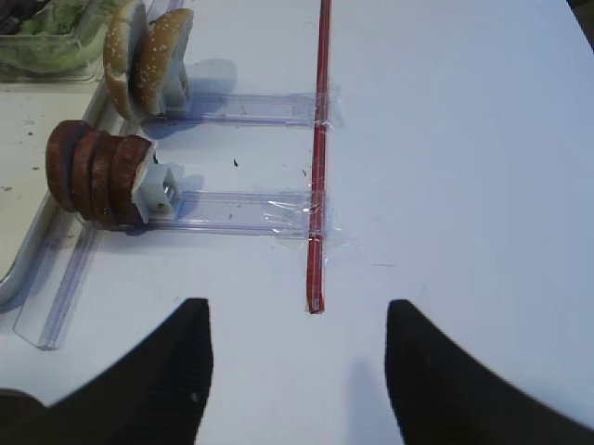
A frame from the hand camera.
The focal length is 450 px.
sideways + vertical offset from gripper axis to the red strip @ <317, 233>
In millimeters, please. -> 15 millimeters right / 65 millimeters down
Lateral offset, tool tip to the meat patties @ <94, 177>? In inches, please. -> 5.1 inches left
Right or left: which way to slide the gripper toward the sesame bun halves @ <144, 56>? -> Left
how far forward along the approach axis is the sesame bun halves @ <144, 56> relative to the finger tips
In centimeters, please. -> 25.4 centimeters
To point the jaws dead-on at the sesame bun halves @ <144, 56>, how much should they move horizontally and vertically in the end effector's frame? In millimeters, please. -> 112 millimeters left / 55 millimeters up
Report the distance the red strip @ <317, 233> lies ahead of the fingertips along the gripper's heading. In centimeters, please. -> 20.3 centimeters
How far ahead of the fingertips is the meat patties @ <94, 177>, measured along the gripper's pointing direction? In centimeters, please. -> 18.1 centimeters
